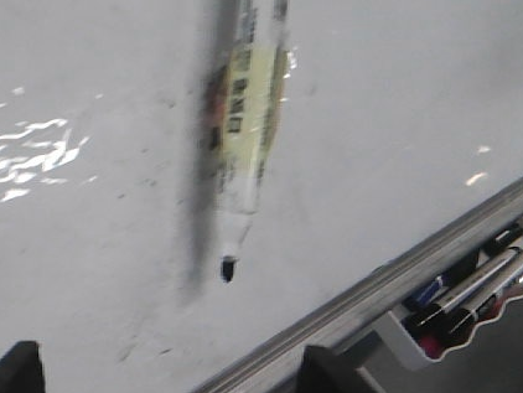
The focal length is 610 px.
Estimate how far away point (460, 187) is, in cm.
31.7
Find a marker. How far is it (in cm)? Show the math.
Position in the image: (257, 61)
Edges: (225, 106), (277, 114)
Size in pixels = √((277 − 225)² + (114 − 106)²) = 53 px
Actual size ≈ 1.9 cm
Depth = focal length × actual size / size in pixels = 610 × 1.9 / 53 = 21.9 cm
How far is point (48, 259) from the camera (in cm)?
20.2
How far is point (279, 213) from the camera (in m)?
0.25
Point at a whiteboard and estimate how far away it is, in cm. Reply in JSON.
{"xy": [58, 55], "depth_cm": 19.7}
